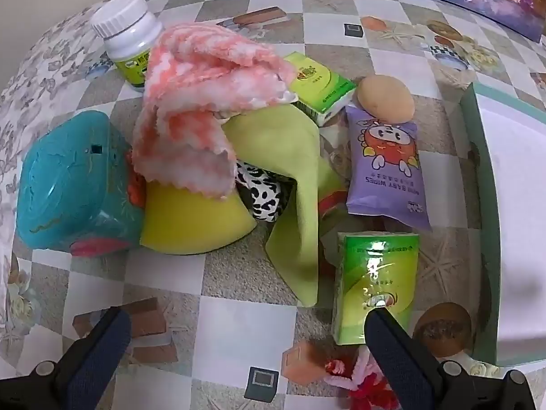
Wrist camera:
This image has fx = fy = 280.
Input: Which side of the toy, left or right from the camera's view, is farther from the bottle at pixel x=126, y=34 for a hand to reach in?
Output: right
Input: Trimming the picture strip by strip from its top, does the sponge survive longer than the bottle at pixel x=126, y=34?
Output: yes
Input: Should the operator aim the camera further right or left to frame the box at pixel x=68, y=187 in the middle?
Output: left
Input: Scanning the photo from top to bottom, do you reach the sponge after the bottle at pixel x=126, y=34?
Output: yes
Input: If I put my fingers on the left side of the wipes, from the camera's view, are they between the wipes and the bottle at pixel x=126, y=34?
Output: yes
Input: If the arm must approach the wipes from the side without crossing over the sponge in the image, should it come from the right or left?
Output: right
